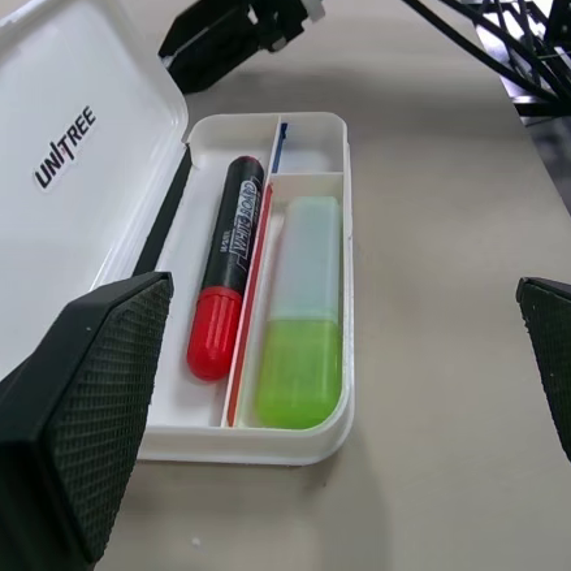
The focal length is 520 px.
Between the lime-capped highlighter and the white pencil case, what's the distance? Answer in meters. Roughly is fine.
Estimated: 0.09 m.
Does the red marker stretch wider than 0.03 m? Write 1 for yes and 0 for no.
0
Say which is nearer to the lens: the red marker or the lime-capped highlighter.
The lime-capped highlighter is nearer.
